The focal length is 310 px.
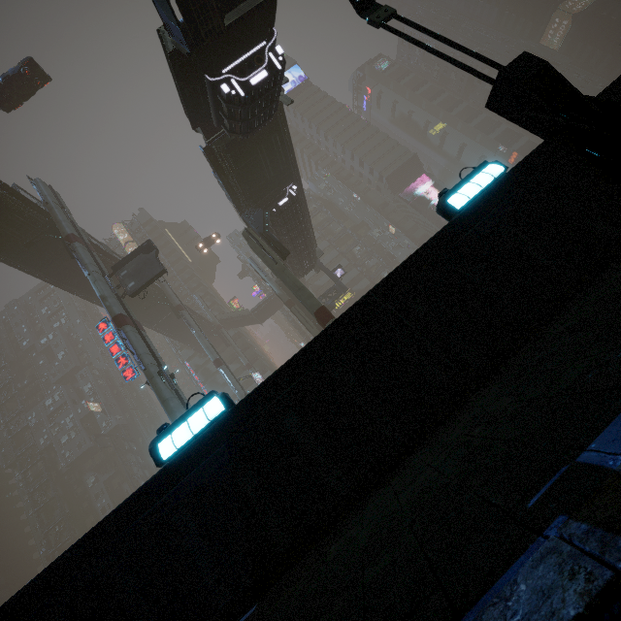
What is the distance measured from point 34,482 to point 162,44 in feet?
257

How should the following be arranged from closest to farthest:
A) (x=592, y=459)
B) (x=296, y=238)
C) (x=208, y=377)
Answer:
(x=592, y=459)
(x=296, y=238)
(x=208, y=377)

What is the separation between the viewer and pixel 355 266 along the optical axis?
62.8 metres

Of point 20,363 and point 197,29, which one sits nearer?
point 197,29

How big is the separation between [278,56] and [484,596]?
57.8 feet

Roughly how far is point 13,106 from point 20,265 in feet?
41.0

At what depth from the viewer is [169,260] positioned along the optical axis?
71125mm

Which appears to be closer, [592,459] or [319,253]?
[592,459]

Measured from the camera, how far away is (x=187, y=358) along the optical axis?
62.5m

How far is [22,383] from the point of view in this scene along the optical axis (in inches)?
2717

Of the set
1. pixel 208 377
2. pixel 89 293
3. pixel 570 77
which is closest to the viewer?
pixel 89 293

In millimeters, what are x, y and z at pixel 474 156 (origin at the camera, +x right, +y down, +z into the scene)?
(41647, -38944, 78625)

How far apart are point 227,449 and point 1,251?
33.1 m

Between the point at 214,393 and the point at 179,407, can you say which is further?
the point at 179,407

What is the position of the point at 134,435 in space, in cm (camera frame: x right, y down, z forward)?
(-3479, 2463, 6134)

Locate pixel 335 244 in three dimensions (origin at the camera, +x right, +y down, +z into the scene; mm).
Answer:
(5165, -13874, 64812)

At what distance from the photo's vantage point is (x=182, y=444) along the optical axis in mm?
4410

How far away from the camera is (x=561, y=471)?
4.32ft

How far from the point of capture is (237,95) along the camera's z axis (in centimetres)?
1374

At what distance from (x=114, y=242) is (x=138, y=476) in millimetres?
53231

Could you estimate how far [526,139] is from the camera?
7419 centimetres

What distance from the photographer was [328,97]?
7656cm

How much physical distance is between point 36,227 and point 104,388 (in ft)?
160
